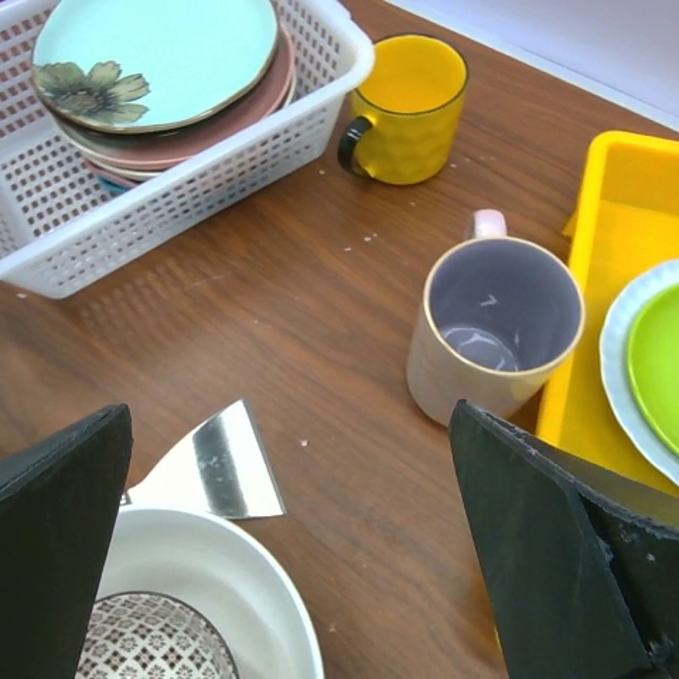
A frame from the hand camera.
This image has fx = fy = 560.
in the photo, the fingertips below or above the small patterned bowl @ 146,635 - Above.
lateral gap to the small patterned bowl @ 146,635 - Left: 79 millimeters.
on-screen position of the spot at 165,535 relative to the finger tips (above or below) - Below.
